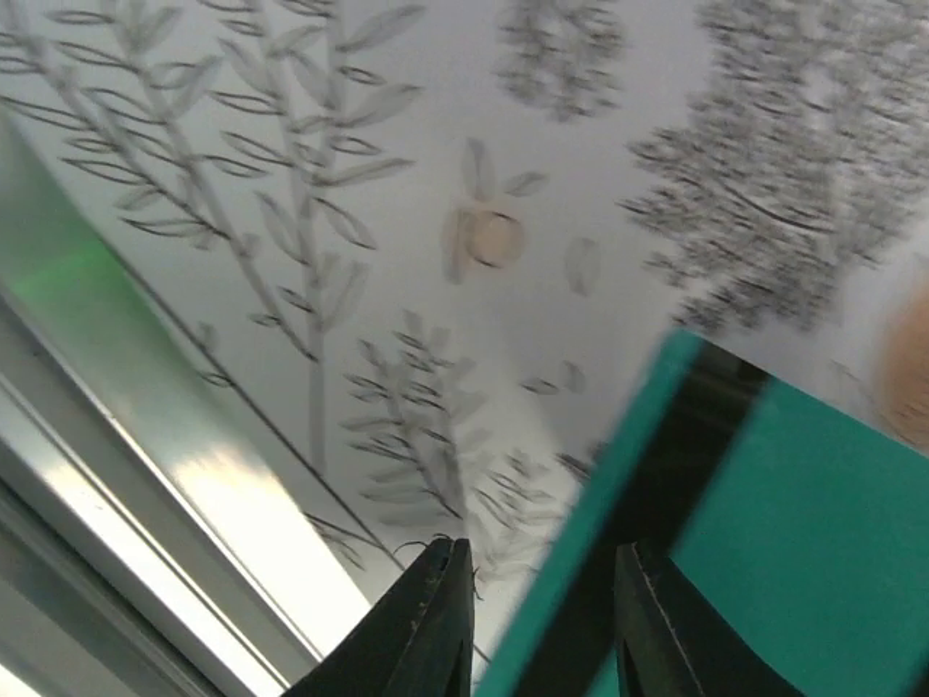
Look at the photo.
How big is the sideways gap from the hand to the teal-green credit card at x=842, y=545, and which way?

right 44 mm

